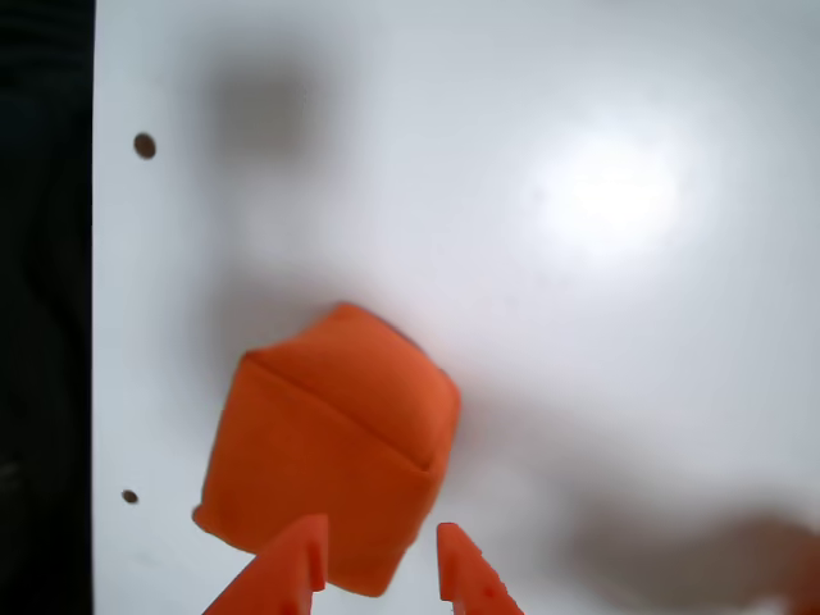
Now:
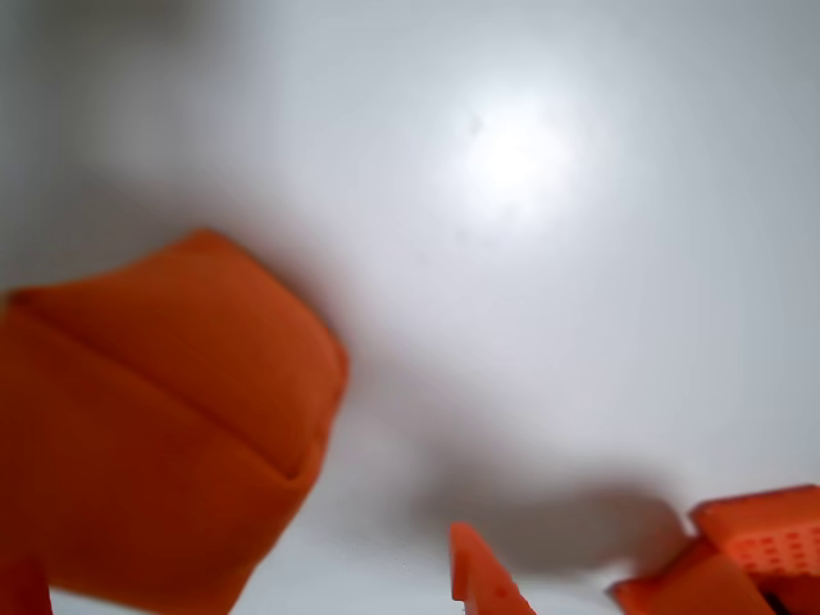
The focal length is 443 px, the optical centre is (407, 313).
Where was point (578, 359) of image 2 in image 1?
[687, 379]
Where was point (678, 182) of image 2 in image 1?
[747, 203]
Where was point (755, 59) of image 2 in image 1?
[792, 88]
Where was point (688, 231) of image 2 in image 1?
[770, 244]
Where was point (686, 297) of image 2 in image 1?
[785, 307]
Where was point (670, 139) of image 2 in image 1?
[729, 168]
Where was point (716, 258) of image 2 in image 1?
[806, 265]
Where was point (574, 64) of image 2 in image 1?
[624, 127]
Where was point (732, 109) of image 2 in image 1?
[782, 133]
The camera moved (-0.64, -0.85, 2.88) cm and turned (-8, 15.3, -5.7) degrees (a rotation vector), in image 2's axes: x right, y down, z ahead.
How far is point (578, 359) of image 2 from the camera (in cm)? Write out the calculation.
Match in image 1: (687, 379)
Lens distortion: small
With the camera's turn undone = (687, 379) rotated by (8, -15.3, 5.7) degrees = (536, 331)
Parallax in x = 536 − 578 = -42 px
Pixels from centre = 536 − 407 = 129 px
Depth = (focal length × move right − pixels from centre × move ahead) / parallax = (443 × (-0.64) − 129 × 2.88) / (-42) = (-283.52 − 371.52) / (-42) = -655.04 / (-42) = 15.6 cm
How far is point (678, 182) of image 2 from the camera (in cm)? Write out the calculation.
Match in image 1: (747, 203)
Lens distortion: small
With the camera's turn undone = (747, 203) rotated by (8, -15.3, 5.7) degrees = (607, 182)
Parallax in x = 607 − 678 = -71 px
Pixels from centre = 607 − 407 = 200 px
Depth = (focal length × move right − pixels from centre × move ahead) / parallax = (443 × (-0.64) − 200 × 2.88) / (-71) = (-283.52 − 576) / (-71) = -859.52 / (-71) = 12.1 cm
